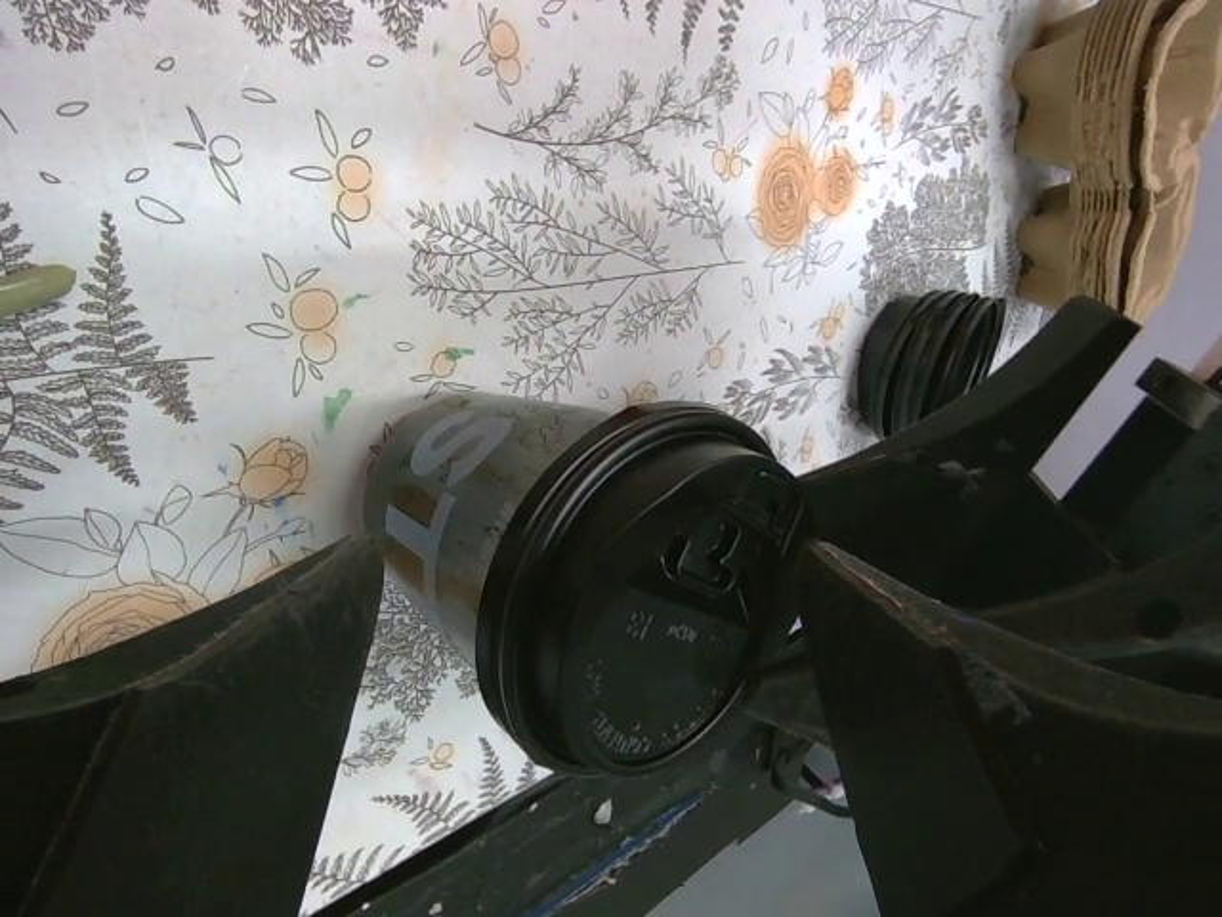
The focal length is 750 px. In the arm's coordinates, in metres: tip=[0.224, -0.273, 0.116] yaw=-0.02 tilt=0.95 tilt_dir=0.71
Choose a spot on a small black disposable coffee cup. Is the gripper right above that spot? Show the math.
Small black disposable coffee cup: pixel (596, 554)
Where the gripper would land: (589, 556)
Error right in the image ≈ -0.005 m
Error up in the image ≈ 0.004 m
Image right, in the arm's axes = (cos(yaw), sin(yaw)) = (cos(-0.02), sin(-0.02)) = (1.000, -0.020)
Image up, in the arm's axes = (-sin(yaw), cos(yaw)) = (0.020, 1.000)
Move = error right · image right + error up · image up = -0.005 · (1.000, -0.020) + 0.004 · (0.020, 1.000) = (-0.005, 0.004) m
New position = tip + move = (0.224, -0.273) + (-0.005, 0.004) = (0.219, -0.269) m
Length of the move = √((-0.005)² + 0.004²) = 0.006 m
Lined up (within 0.02 m)? 0.006 < 0.02, so yes
